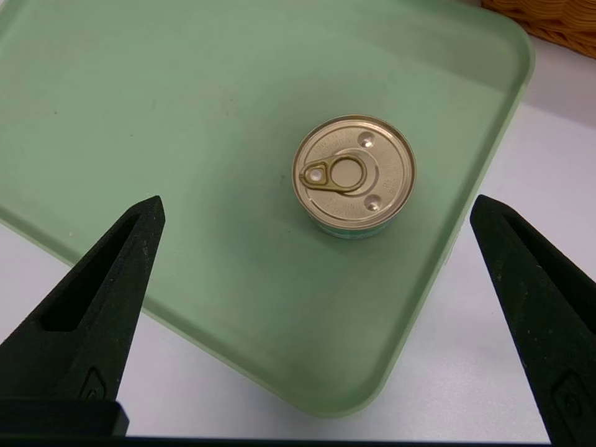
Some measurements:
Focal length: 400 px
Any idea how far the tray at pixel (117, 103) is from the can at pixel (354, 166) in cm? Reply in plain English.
It's about 18.6 centimeters.
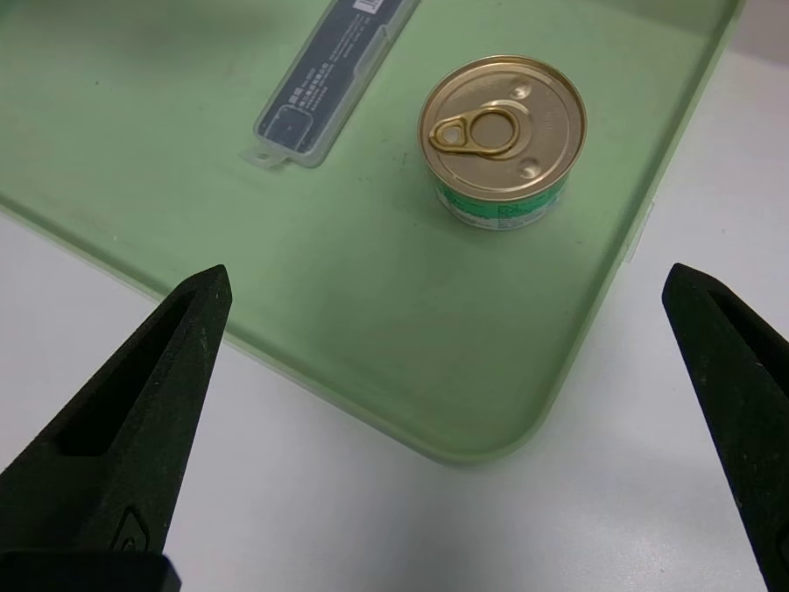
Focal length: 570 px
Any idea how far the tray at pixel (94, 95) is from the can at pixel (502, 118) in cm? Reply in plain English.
It's about 22.9 centimeters.
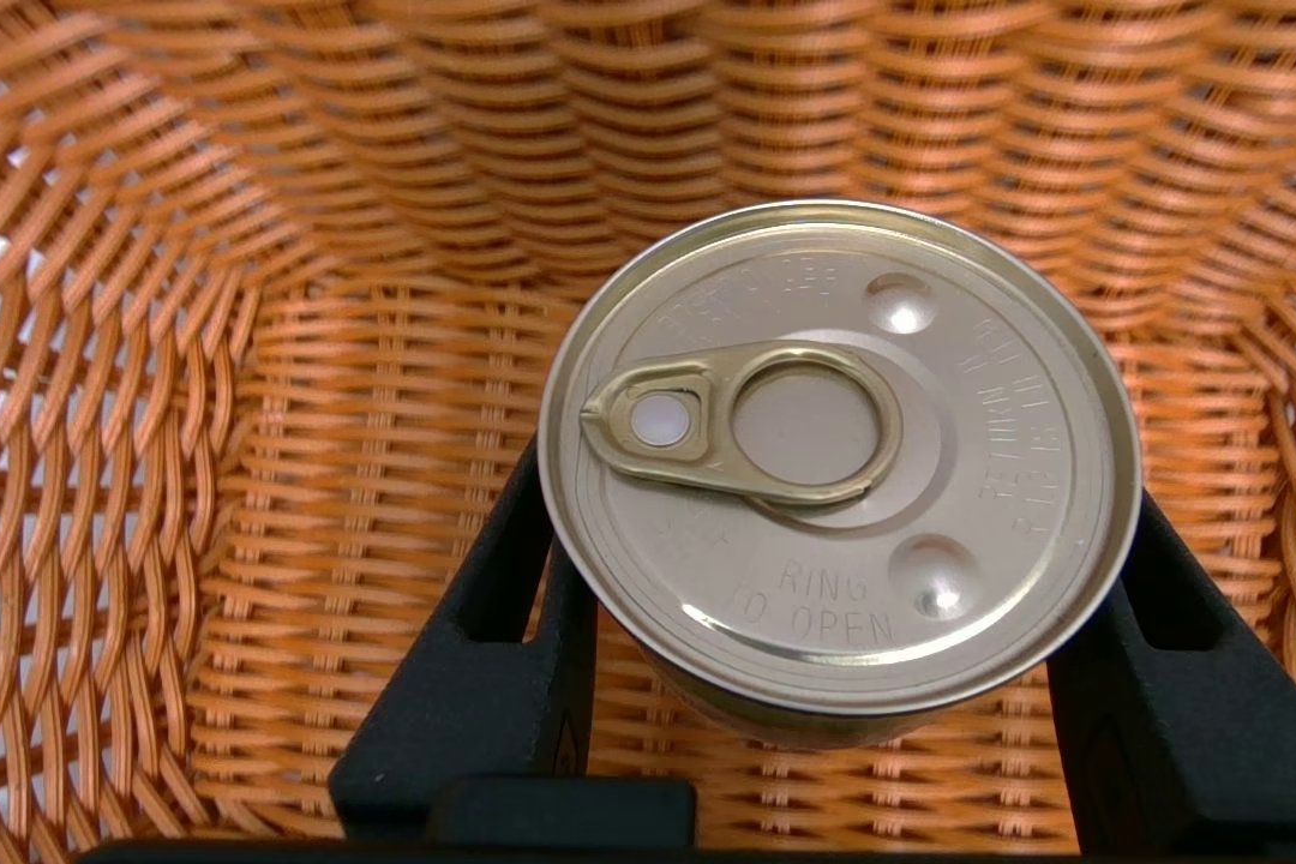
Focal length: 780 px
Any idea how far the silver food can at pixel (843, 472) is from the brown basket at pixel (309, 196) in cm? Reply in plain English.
It's about 13.4 centimeters.
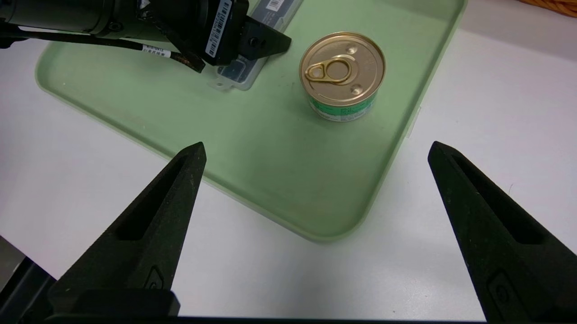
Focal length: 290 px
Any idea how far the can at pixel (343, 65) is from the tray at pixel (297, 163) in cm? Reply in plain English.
It's about 8.7 centimeters.
